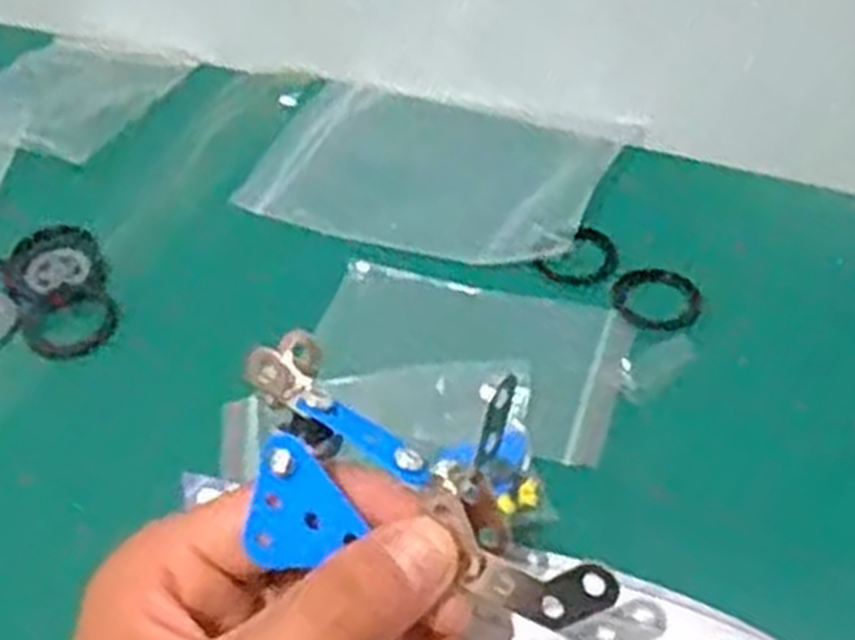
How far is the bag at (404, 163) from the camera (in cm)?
58.2
